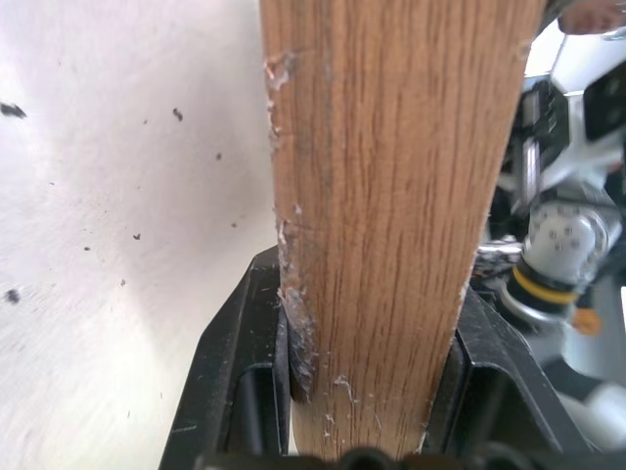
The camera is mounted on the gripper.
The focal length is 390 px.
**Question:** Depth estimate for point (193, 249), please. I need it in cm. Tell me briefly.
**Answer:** Looking through the camera, point (193, 249) is about 13.7 cm away.

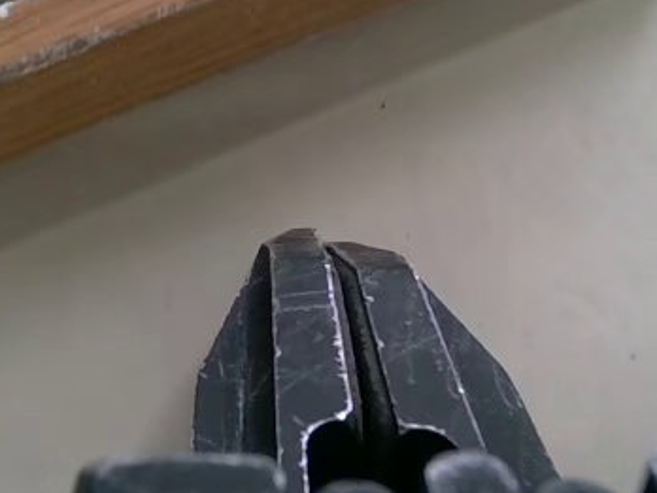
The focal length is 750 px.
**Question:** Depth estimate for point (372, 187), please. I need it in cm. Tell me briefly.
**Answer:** Looking through the camera, point (372, 187) is about 12.8 cm away.

